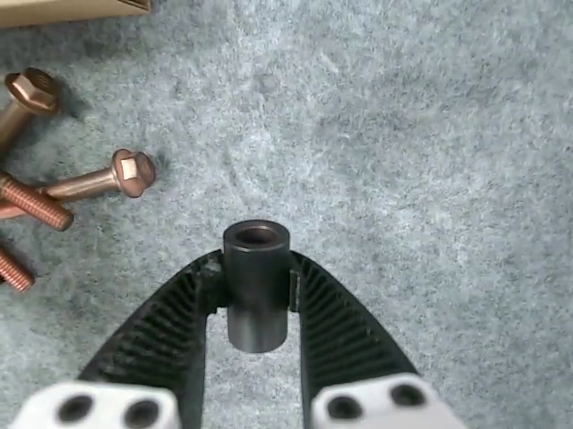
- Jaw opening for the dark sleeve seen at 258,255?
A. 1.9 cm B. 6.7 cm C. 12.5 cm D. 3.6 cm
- A
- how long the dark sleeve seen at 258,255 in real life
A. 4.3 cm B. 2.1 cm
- A
